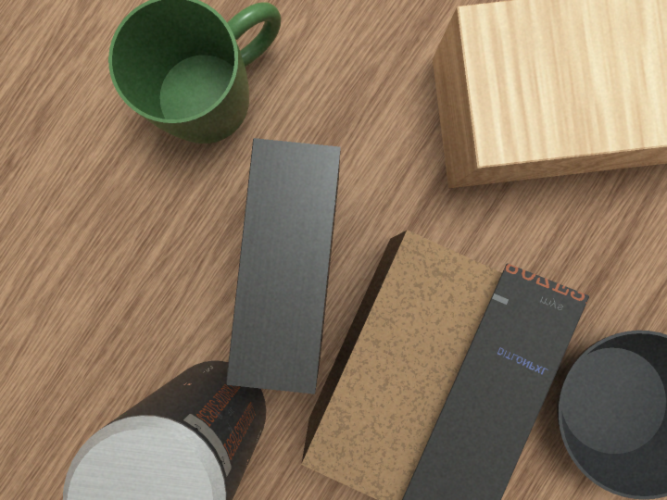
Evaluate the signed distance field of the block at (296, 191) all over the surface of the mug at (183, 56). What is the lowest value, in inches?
1.3
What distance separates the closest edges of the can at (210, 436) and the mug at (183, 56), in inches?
5.4
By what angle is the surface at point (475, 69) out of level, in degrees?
0
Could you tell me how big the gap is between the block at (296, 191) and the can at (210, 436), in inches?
0.5
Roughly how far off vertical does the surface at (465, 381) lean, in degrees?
72
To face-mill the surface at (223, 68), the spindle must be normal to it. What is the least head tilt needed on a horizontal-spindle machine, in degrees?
90
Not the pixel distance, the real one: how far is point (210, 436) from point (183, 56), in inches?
9.4
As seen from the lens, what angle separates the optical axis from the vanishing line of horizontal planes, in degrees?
88
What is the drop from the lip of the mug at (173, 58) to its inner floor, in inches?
2.3
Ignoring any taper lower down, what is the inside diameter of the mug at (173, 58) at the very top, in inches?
2.6
